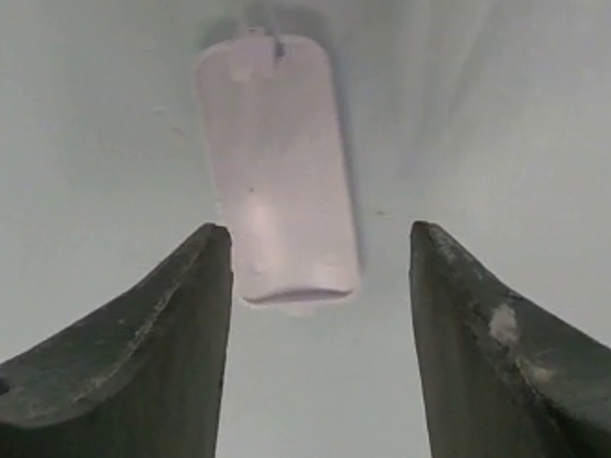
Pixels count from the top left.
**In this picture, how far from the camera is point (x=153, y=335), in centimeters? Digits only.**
9.2

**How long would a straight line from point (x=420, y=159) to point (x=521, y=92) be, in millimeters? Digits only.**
24

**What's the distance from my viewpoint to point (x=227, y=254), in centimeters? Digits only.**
13.8

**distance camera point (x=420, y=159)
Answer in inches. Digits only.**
6.3

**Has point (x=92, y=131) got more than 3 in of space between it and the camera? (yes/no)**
Yes.

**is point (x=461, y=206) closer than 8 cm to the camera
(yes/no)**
No.

